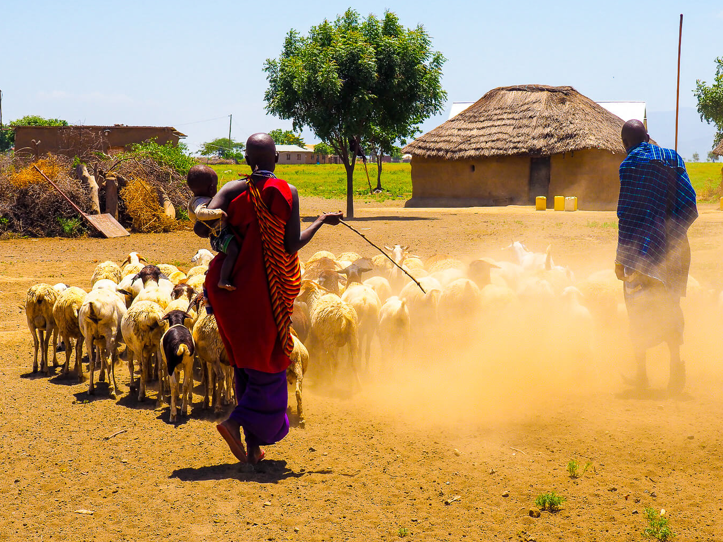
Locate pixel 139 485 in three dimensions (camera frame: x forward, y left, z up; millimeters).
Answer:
(4375, 1420, -1369)

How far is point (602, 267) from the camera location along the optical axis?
11367 mm

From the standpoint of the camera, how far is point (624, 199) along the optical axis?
5679 millimetres

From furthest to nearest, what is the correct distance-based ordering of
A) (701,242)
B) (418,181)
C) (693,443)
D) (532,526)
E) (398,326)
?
(418,181) > (701,242) > (398,326) > (693,443) > (532,526)

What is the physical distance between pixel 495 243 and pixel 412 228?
404 centimetres

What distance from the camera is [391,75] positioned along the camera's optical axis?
74.8 feet

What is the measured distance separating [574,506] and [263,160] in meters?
2.79

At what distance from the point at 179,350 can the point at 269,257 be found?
5.87 feet

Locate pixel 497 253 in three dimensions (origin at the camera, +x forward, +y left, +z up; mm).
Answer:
(12685, -2535, 323)

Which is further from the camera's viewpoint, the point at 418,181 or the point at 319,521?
the point at 418,181

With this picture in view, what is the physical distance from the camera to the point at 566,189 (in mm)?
25551

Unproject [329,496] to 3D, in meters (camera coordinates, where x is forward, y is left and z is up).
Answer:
(4.14, 0.19, -1.37)

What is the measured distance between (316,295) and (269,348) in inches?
99.6

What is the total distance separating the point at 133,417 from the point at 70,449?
2.55 ft

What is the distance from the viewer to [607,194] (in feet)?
82.8

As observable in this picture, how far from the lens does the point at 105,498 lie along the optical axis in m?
4.20

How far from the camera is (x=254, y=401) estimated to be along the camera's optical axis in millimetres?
4357

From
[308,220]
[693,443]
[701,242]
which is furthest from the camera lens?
[308,220]

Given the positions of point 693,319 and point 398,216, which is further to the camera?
point 398,216

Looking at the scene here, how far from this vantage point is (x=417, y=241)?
15545mm

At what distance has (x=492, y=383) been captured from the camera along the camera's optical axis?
633 centimetres

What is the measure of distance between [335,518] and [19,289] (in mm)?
9271
